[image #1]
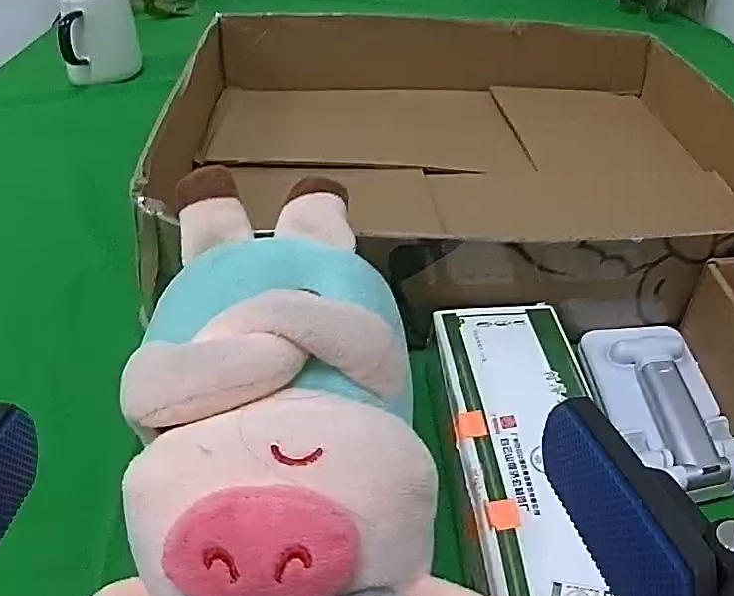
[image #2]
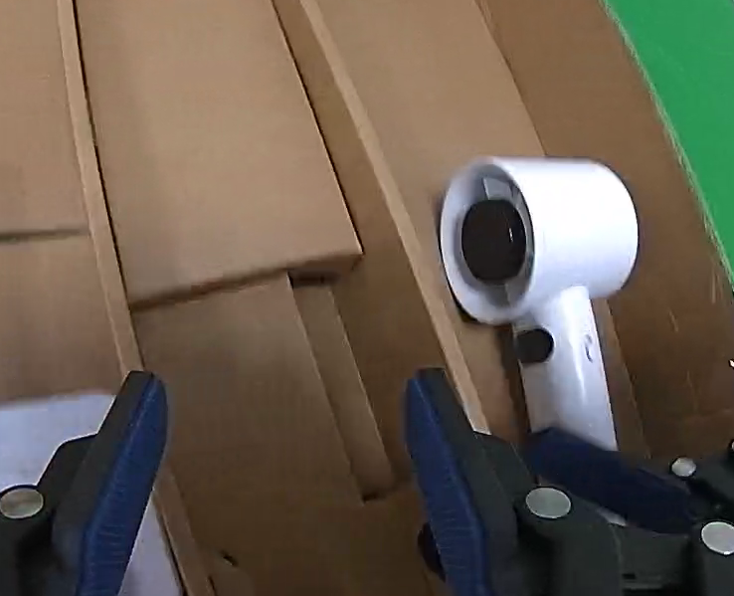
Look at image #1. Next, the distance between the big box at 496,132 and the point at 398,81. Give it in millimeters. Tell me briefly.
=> approx 137 millimetres
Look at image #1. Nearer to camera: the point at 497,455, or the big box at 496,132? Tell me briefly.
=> The point at 497,455, by the look of it.
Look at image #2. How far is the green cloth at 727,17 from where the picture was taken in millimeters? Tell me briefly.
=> The depth is 477 millimetres.
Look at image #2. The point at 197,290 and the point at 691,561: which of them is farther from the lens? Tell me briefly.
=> Looks like the point at 197,290.
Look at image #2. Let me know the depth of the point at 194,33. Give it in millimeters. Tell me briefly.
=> 205 millimetres.
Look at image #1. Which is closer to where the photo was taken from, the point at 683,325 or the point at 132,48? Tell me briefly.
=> The point at 683,325 is closest.
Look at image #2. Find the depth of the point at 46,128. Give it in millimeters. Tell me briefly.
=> Approximately 196 millimetres.
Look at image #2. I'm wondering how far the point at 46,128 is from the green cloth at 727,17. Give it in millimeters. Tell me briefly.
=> About 593 millimetres.
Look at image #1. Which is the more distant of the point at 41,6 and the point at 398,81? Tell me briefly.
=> Probably the point at 41,6.
